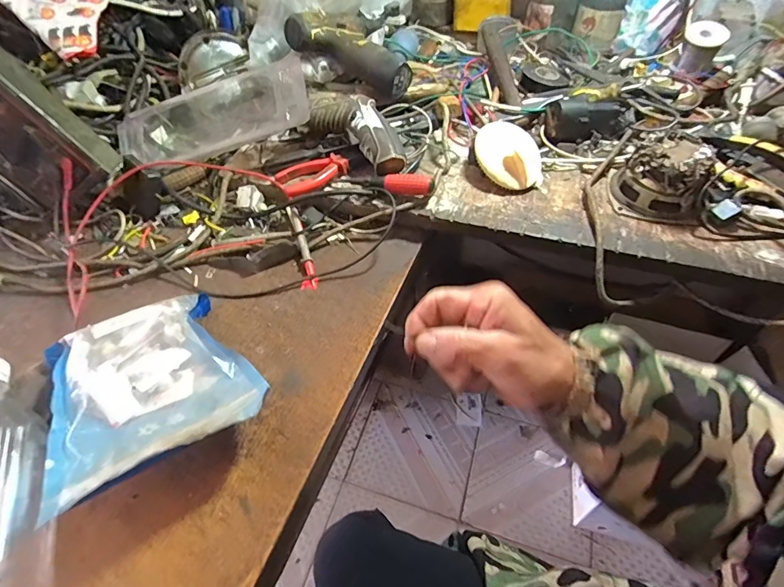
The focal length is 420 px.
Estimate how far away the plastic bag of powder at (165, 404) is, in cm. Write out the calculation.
Opposite edges: (40, 503), (268, 386)
Actual size ≈ 21.7 cm
Size in the image = √((268 - 40)² + (503 - 386)²) = 256 px
Distance = focal length × actual size / size in the image = 420 × 21.7 / 256 = 35.6 cm
